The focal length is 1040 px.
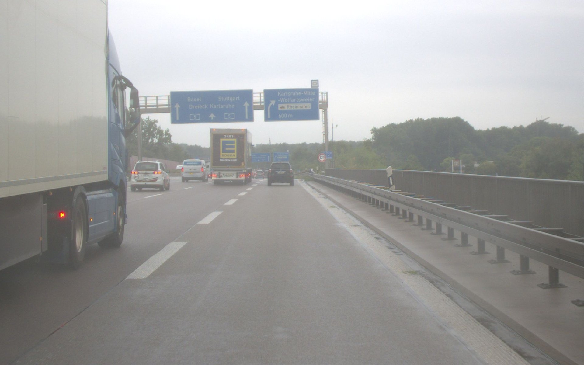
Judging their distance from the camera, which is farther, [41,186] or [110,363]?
[41,186]

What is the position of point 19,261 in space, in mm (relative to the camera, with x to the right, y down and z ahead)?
(-2902, 879, 11164)

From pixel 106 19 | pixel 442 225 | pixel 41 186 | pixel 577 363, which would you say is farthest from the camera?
pixel 442 225

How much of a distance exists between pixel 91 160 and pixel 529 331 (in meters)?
7.45

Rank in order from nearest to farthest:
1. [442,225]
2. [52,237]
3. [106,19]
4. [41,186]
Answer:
[41,186] < [52,237] < [106,19] < [442,225]

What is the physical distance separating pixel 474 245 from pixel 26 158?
7491 mm

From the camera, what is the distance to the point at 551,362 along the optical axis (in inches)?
289

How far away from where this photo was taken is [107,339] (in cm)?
836

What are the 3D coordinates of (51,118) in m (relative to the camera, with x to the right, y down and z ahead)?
(-2.72, -0.68, 11.85)

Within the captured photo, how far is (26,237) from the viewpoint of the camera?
10983 mm

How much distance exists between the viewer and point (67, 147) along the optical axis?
12.7 m

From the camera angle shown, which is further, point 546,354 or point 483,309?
point 483,309

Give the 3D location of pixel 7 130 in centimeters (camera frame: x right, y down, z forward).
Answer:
(-269, -46, 990)

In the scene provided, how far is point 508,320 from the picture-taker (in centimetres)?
929

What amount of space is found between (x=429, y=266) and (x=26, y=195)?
572 cm

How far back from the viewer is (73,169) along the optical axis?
1310 cm

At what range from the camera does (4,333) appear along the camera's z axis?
340 inches

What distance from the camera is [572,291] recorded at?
1027 centimetres

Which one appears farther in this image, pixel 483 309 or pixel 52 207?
pixel 52 207

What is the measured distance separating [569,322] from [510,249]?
511 cm

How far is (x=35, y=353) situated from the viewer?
25.7 feet

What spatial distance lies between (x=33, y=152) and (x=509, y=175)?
30.6 ft

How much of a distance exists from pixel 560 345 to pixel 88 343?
143 inches
